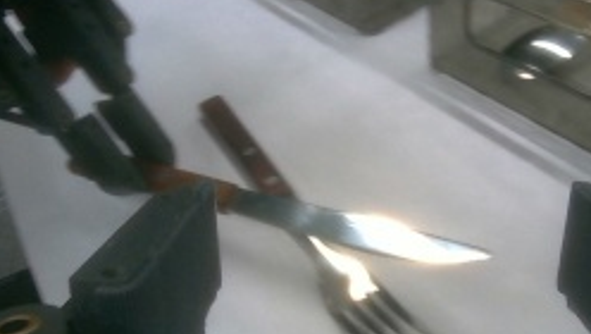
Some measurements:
**distance from camera to the fork seen at (363,313)? [cm]**
20.5

**How far back from the lens is the spot at (294,332)? [cm]**
20.6

**Has the spot at (227,91) got more than 20 centimeters of space between it and the camera?**
yep

**What's the distance from my viewpoint to the spot at (394,75)? [cm]**
31.8

